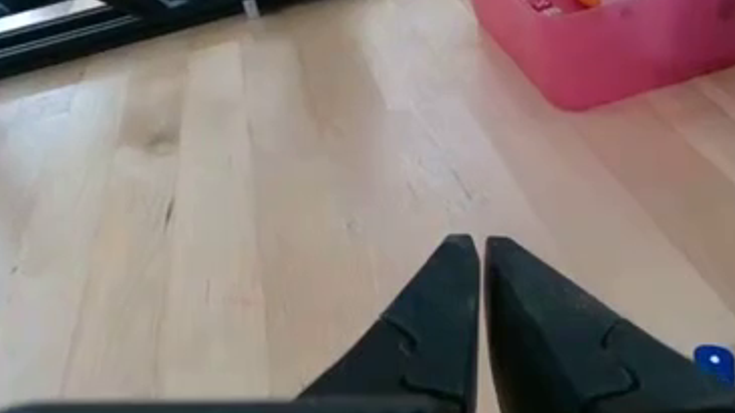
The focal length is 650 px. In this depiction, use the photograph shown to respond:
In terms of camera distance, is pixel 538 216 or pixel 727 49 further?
pixel 727 49

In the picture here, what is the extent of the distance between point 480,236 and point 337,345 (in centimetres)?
8.7

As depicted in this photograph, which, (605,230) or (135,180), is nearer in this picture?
(605,230)

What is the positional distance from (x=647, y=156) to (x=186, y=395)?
252 mm

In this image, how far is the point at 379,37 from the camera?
0.514m

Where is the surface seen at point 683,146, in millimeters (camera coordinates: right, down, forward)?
(169, -32, 334)

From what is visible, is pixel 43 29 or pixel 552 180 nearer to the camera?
pixel 552 180

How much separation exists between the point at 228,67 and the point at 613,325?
49.5 cm

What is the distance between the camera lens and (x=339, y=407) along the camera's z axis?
3.6cm

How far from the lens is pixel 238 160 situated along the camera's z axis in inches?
16.69

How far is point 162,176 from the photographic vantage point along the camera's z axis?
430mm

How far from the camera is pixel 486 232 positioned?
0.322 m

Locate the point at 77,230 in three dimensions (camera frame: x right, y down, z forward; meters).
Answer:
(-0.170, 0.013, 0.404)

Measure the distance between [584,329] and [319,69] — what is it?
0.441m

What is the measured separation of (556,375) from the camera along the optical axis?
6.7cm

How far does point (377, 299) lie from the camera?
30.6cm

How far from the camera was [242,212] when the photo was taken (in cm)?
38.0

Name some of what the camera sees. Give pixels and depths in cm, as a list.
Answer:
- pink tray [669, 21]: 34.8 cm
